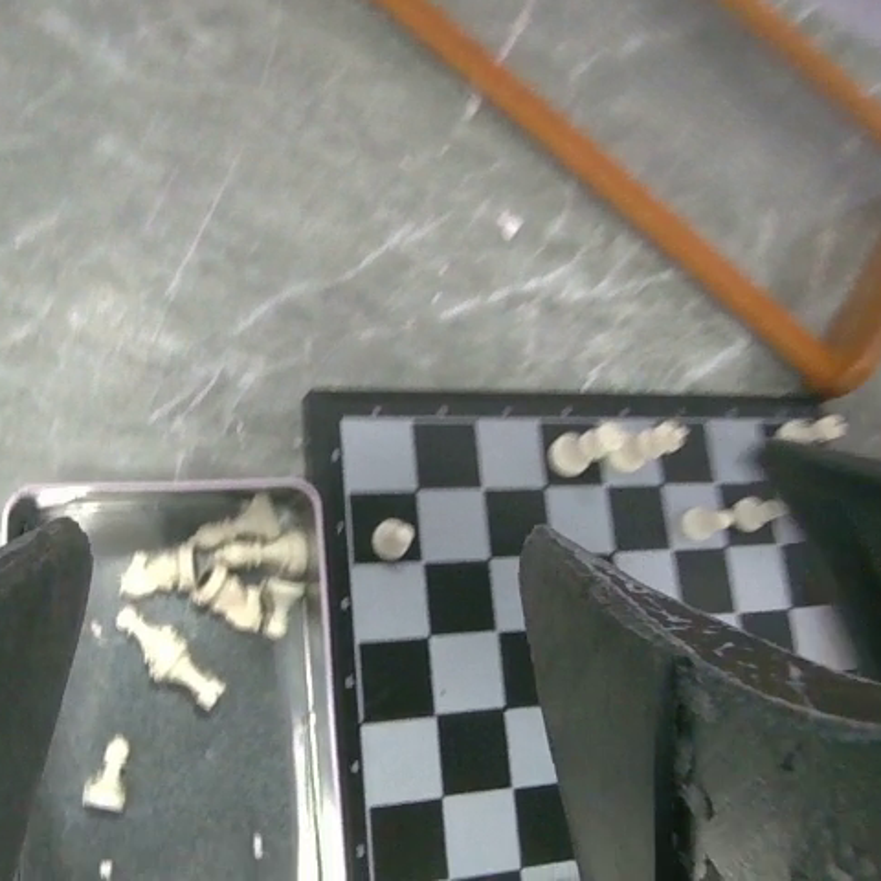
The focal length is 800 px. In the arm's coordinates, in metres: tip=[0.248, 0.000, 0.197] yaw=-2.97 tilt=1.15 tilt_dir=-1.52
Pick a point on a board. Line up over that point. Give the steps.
Board: pixel (424, 457)
Spot straight below the gripper: (203, 591)
Error right in the picture ≈ 0.096 m
Error up in the picture ≈ 0.061 m
Picture right, in the arm's axes = (cos(yaw), sin(yaw)) = (cos(-2.97), sin(-2.97)) = (-0.985, -0.171)
Picture up, in the arm's axes = (-sin(yaw), cos(yaw)) = (0.171, -0.985)
Move = error right * picture right + error up * picture up = 0.096 * (-0.985, -0.171) + 0.061 * (0.171, -0.985) = (-0.084, -0.077) m
Target = tip + move = (0.248, 0.000) + (-0.084, -0.077) = (0.164, -0.077) m
Distance to move = sqrt((-0.084)^2 + (-0.077)^2) = 0.114 m
Lined up to begin with (within 0.02 m)? 0.114 >= 0.02, so no
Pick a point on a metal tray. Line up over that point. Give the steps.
Metal tray: pixel (230, 769)
Spot straight below the gripper: (203, 591)
Error right in the picture ≈ 0.015 m
Error up in the picture ≈ -0.070 m
Picture right, in the arm's axes = (cos(yaw), sin(yaw)) = (cos(-2.97), sin(-2.97)) = (-0.985, -0.171)
Picture up, in the arm's axes = (-sin(yaw), cos(yaw)) = (0.171, -0.985)
Move = error right * picture right + error up * picture up = 0.015 * (-0.985, -0.171) + (-0.070) * (0.171, -0.985) = (-0.027, 0.066) m
Target = tip + move = (0.248, 0.000) + (-0.027, 0.066) = (0.221, 0.066) m
Distance to move = sqrt((-0.027)^2 + 0.066^2) = 0.071 m
Lined up to begin with (within 0.02 m)? 0.071 >= 0.02, so no
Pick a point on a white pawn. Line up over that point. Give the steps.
White pawn: pixel (105, 790)
Spot straight below the gripper: (203, 591)
Error right in the picture ≈ -0.033 m
Error up in the picture ≈ -0.074 m
Picture right, in the arm's axes = (cos(yaw), sin(yaw)) = (cos(-2.97), sin(-2.97)) = (-0.985, -0.171)
Picture up, in the arm's axes = (-sin(yaw), cos(yaw)) = (0.171, -0.985)
Move = error right * picture right + error up * picture up = -0.033 * (-0.985, -0.171) + (-0.074) * (0.171, -0.985) = (0.020, 0.079) m
Target = tip + move = (0.248, 0.000) + (0.020, 0.079) = (0.268, 0.079) m
Distance to move = sqrt(0.020^2 + 0.079^2) = 0.081 m
Lined up to begin with (within 0.02 m)? 0.081 >= 0.02, so no
